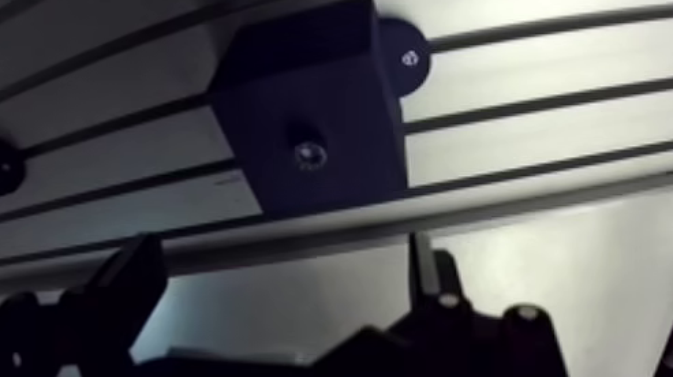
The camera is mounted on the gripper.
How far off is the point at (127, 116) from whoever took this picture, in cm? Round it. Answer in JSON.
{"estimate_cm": 32}
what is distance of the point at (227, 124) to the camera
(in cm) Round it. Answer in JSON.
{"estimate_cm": 23}
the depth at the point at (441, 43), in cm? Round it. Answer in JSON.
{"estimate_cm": 28}
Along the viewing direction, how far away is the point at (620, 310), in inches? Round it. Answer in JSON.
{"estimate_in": 16}
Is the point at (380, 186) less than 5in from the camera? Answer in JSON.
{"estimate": false}
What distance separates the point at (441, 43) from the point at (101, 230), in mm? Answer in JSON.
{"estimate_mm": 290}
